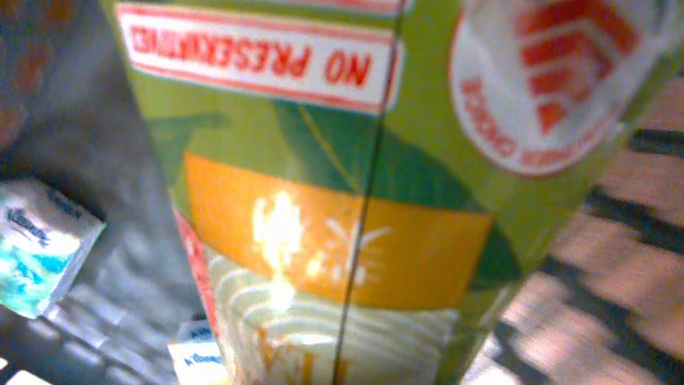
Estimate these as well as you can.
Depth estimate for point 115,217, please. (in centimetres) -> 21.8
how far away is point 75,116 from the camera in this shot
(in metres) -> 0.196
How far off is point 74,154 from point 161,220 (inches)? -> 2.5
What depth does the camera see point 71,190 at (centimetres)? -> 21.2
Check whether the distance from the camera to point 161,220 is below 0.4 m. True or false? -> True.
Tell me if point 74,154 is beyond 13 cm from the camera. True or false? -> True.
